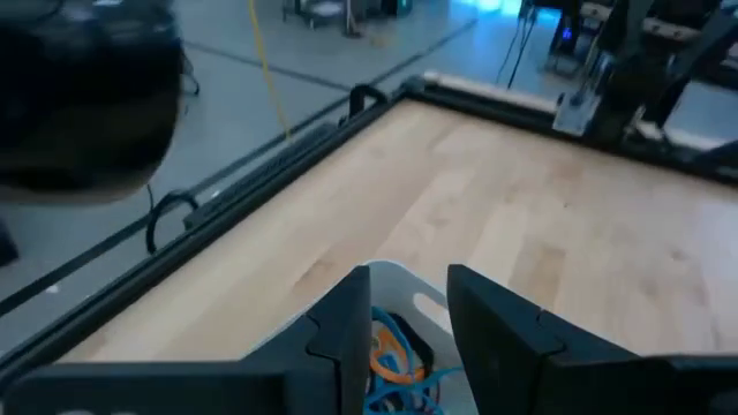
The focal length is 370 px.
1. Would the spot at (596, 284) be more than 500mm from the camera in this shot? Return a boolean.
false
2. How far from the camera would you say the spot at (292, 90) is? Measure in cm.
284.0cm
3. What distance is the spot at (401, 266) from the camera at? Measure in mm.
291mm
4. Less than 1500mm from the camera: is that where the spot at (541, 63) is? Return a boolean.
false
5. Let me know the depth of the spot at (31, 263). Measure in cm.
149.6cm
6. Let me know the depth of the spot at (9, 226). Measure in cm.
164.7cm
